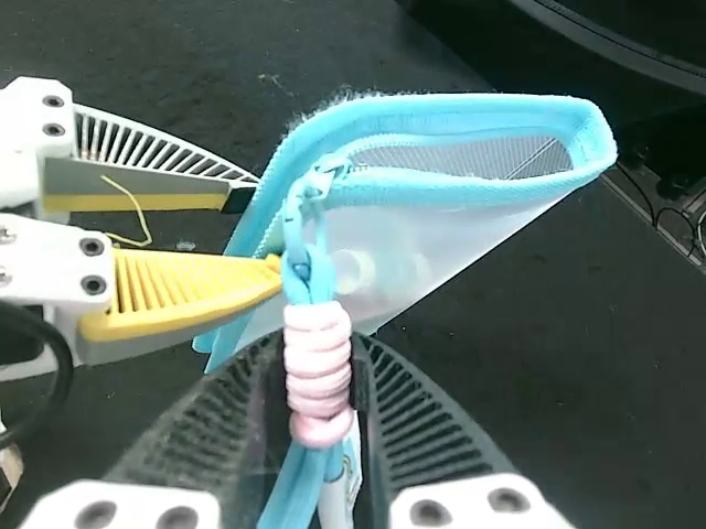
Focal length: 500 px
> How far is the point at (206,225) from where the picture was taken? A rough figure will do. Reply in plain English.
36 cm, roughly.
> Which object has the greater depth, the point at (481,41) or the point at (471,444)? Reply in plain English.
The point at (481,41) is further away.
> i need the depth for the point at (68,62)
A rough figure will do. Reply in plain English.
Looks like 40 cm.
> Find the distance between the point at (317,274) and the camera. A rough figure will do. Reply in plain English.
The camera is 13 cm from the point at (317,274).
> Measure the straight-line distance from the point at (68,62) to the point at (244,359). A rough figure will do. Reply in plain English.
39 cm or so.
